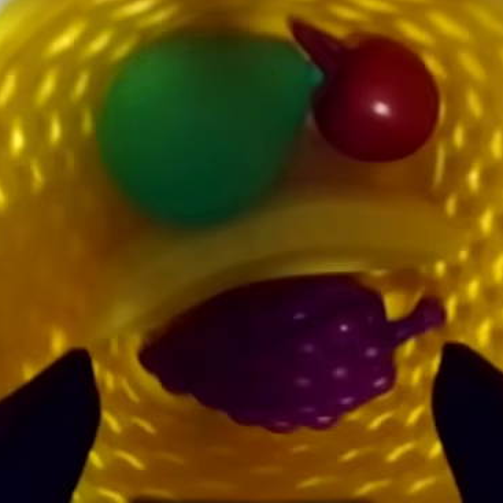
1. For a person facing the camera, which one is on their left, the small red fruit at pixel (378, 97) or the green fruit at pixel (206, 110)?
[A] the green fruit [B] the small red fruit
[B] the small red fruit
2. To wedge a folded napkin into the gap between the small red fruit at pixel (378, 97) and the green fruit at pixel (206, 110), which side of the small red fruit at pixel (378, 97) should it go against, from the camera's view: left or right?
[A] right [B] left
[B] left
